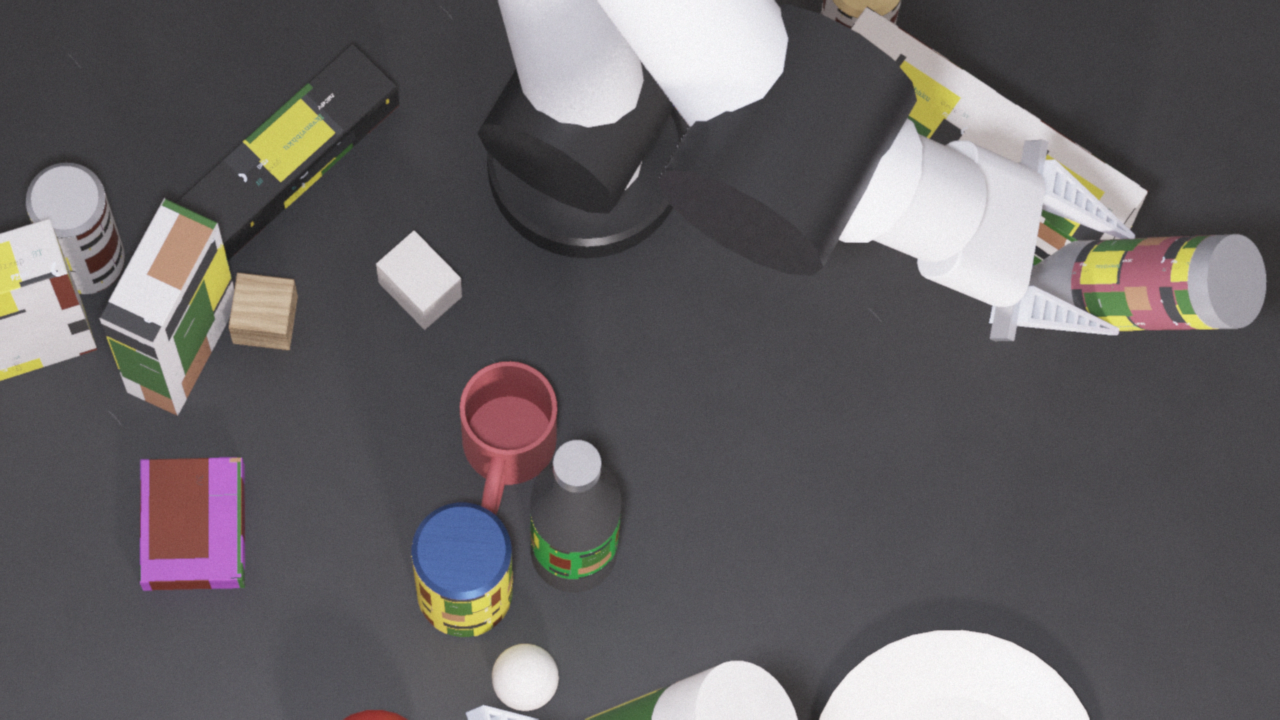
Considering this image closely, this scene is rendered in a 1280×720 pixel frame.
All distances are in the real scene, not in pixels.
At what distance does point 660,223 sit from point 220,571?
0.398 meters

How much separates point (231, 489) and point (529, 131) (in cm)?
33.1

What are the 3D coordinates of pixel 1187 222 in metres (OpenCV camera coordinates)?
(0.391, -0.098, 2.677)

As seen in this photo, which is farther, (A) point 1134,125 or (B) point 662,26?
(A) point 1134,125

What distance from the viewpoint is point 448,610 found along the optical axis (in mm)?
2499

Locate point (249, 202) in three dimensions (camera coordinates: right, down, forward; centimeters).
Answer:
(-27.3, -11.0, 262.1)

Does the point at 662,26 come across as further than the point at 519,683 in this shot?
No

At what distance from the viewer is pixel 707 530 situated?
2603 mm

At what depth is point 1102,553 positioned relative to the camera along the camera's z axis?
260.5cm

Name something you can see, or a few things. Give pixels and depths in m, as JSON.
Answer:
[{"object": "ball", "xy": [525, 677], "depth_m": 2.524}, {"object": "mug", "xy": [508, 426], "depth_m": 2.617}]

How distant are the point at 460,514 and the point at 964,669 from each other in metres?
0.370

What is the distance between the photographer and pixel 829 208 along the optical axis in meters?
2.103

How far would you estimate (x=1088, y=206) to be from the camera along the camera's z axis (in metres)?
2.316

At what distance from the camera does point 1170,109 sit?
8.865 feet

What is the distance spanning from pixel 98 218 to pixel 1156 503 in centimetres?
75.7

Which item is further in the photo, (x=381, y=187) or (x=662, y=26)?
(x=381, y=187)

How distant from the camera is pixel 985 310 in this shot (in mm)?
2654

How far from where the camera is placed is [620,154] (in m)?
2.505
